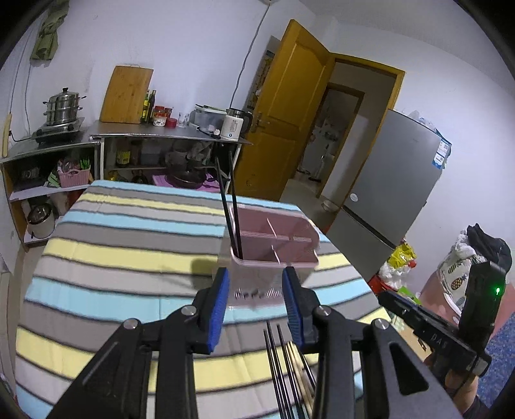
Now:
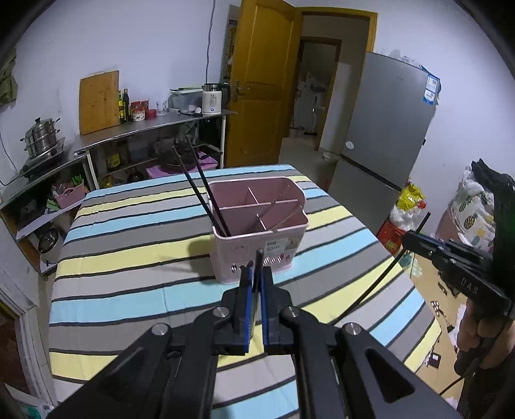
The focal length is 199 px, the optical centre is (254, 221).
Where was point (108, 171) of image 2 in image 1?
[116, 166]
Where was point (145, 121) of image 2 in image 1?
[164, 128]
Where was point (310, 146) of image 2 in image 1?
[312, 192]
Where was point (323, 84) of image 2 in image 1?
[338, 133]
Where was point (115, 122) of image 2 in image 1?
[135, 120]
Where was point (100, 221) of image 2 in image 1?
[103, 212]
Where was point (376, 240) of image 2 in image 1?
[370, 290]
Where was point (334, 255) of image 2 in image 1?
[331, 299]
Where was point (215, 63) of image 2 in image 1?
[242, 90]
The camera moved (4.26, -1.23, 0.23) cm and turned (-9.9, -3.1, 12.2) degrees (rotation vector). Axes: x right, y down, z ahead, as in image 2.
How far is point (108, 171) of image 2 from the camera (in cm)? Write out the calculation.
Match in image 1: (116, 166)
Lens distortion: too large to triangulate
Estimated depth ≈ 114.1 cm
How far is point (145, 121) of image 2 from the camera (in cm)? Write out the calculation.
Match in image 1: (164, 128)
Lens distortion: too large to triangulate
Estimated depth ≈ 110.0 cm
